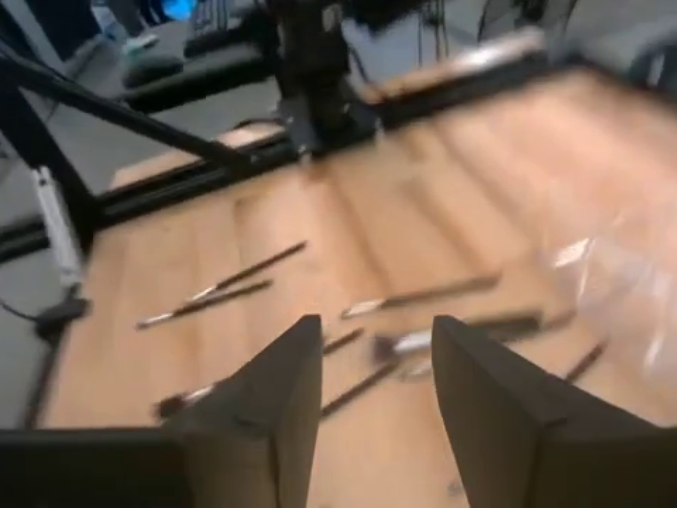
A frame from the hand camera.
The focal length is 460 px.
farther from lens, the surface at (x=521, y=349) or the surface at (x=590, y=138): the surface at (x=590, y=138)
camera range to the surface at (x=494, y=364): 7.9 centimetres
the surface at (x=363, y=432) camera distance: 32.2 centimetres
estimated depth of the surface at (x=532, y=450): 6.4 centimetres
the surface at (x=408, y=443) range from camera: 30.7 centimetres
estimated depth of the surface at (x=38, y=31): 458.7 centimetres
